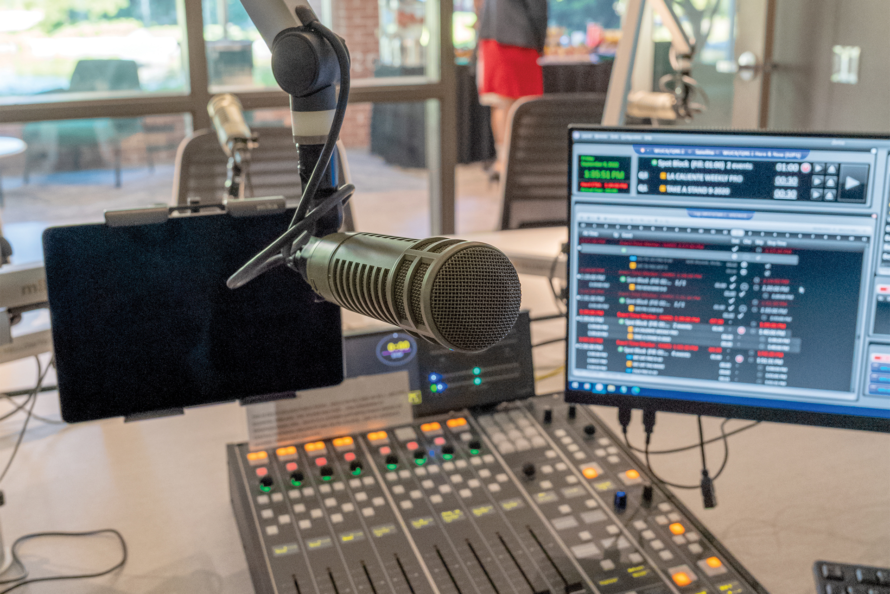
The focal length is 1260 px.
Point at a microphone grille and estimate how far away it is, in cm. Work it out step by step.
Location: (474, 298)
Opposite edges: (460, 349), (488, 246)
Span in pixels = √((488 - 460)² + (349 - 246)²) = 107 px
Actual span ≈ 5.3 cm
Distance = focal length × actual span / span in pixels = 1260 × 5.3 / 107 = 62.4 cm
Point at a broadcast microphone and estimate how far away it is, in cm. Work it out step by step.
Location: (419, 285)
Opposite edges: (298, 256), (517, 307)
Span in pixels = √((517 - 298)² + (307 - 256)²) = 225 px
Actual span ≈ 11.3 cm
Distance = focal length × actual span / span in pixels = 1260 × 11.3 / 225 = 63.3 cm
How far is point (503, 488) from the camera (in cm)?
90.7
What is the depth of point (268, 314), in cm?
88.1
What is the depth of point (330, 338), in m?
0.890
